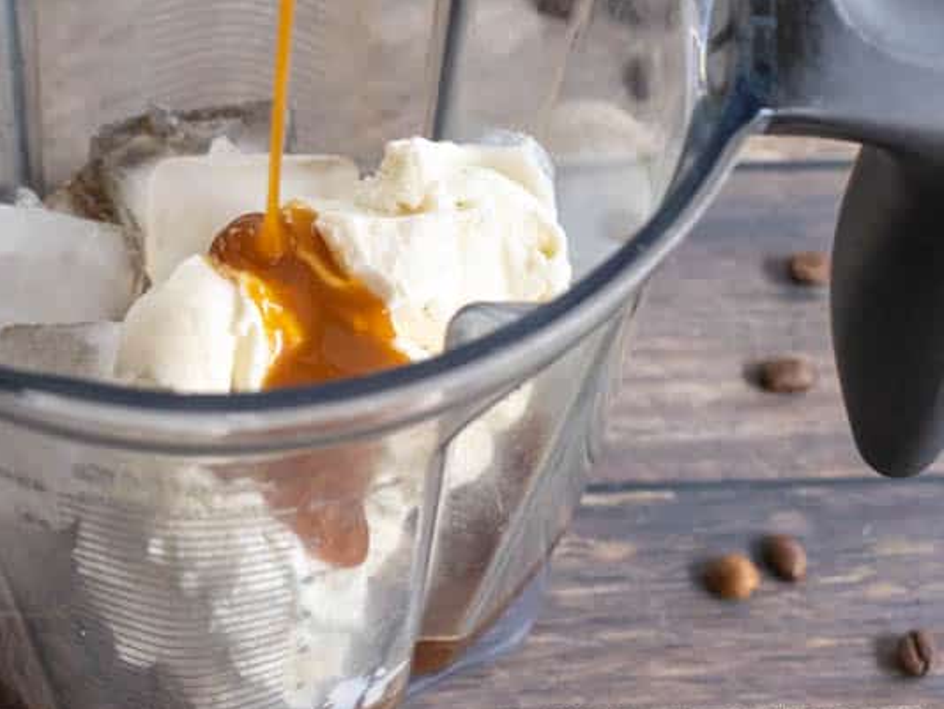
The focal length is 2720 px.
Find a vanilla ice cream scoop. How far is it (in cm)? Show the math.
Position in the image: (372, 241)
Edges: (124, 322), (552, 198)
Size in the image = √((552 − 124)² + (322 − 198)²) = 446 px
True size ≈ 7.0 cm
Depth = focal length × true size / size in the image = 2720 × 7.0 / 446 = 42.7 cm
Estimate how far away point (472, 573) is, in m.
0.426
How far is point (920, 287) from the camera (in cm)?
40.6
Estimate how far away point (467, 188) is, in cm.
43.6
